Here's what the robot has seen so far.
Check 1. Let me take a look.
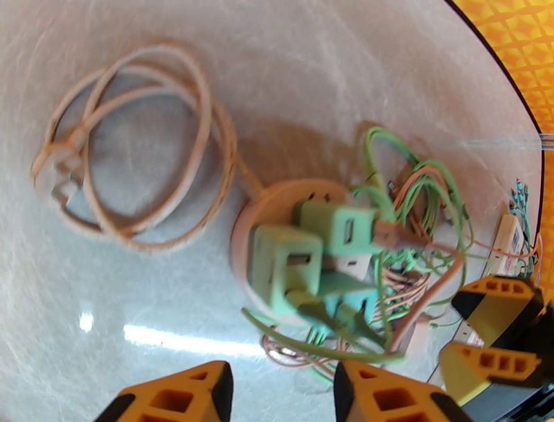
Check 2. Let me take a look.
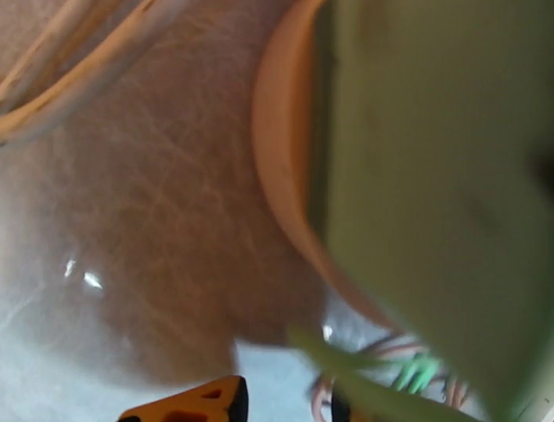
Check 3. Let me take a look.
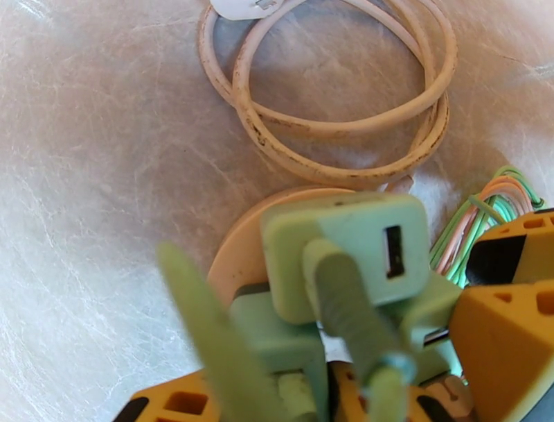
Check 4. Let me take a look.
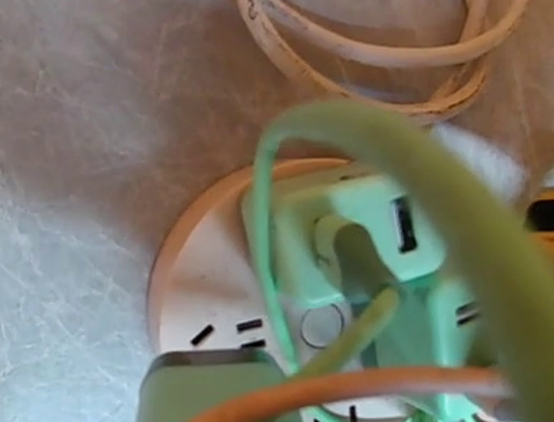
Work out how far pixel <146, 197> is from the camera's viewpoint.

~7.1 inches

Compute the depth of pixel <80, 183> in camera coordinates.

~6.8 inches

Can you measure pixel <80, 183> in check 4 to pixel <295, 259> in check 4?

~3.0 inches

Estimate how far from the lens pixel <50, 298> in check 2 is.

~2.9 inches

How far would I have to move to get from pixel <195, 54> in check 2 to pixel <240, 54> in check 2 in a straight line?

~0.4 inches

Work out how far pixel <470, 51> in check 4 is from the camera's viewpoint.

~8.3 inches

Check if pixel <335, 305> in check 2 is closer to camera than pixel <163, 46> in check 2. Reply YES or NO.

NO

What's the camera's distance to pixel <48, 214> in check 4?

~6.7 inches

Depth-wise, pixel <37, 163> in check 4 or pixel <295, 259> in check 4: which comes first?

pixel <295, 259> in check 4

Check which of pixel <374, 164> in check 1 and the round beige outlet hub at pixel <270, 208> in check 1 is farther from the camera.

pixel <374, 164> in check 1

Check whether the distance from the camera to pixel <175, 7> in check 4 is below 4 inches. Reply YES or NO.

NO

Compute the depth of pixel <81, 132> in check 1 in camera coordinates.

~5.5 inches

